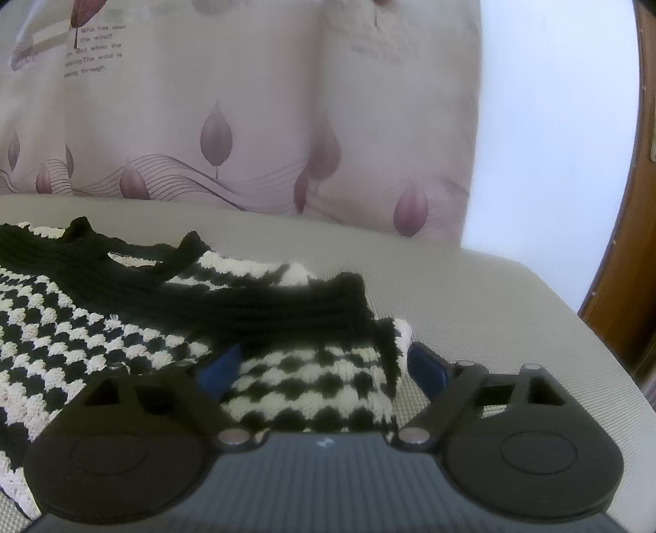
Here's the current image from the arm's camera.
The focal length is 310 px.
(1) Is the spot at (421, 286) nearer the camera than the spot at (418, 221) is?
(1) Yes
(2) No
Solution: 1
(2) Give me the range from the camera to the spot at (529, 274).
(1) 41.7 cm
(2) 24.0 cm
Solution: 1
(3) From the camera's point of view, which is nearer: the spot at (319, 240) or the spot at (303, 259)?
(1) the spot at (319, 240)
(2) the spot at (303, 259)
Solution: 2
(4) The spot at (130, 254): more than 20 cm from the lens or not?
(1) Yes
(2) No
Solution: 1
(5) Does the spot at (438, 276) lie beyond 80 cm of the camera?
(1) Yes
(2) No
Solution: 2
(6) How much is the distance from the spot at (303, 259) to the spot at (418, 221)?
(1) 82.0 cm
(2) 21.3 cm
(3) 10.9 cm
(4) 41.8 cm
Solution: 2
